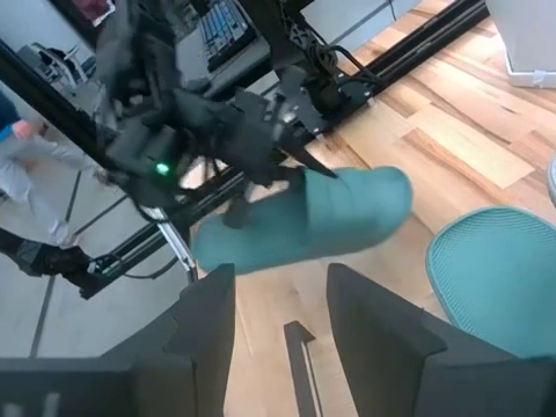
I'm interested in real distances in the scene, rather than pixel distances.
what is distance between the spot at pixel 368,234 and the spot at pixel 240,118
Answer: ~7.5 inches
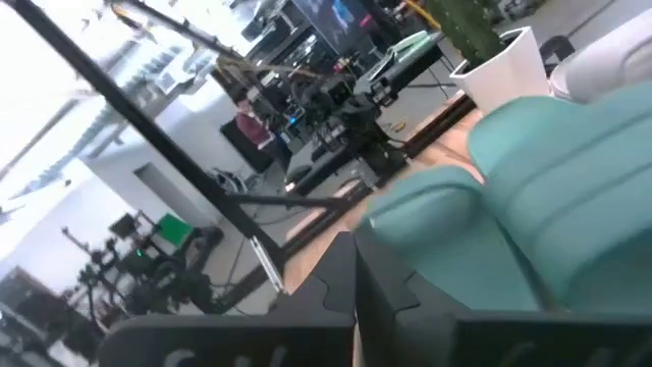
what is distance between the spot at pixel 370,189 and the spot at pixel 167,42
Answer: ~213.8 inches
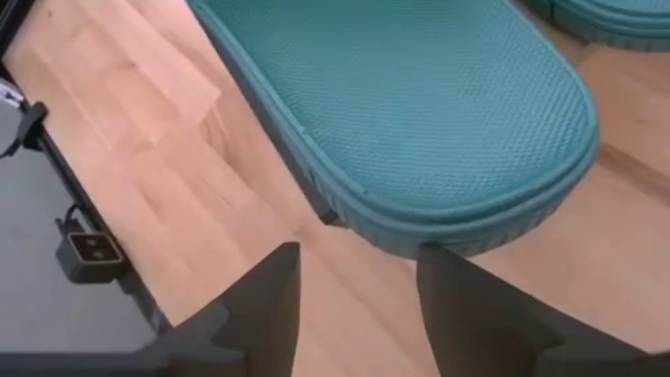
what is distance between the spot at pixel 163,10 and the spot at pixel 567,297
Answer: ~19.0 inches
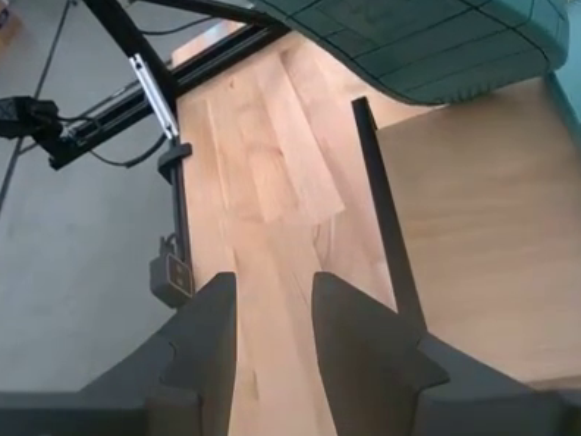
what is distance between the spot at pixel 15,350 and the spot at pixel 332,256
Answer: ~80.0 inches
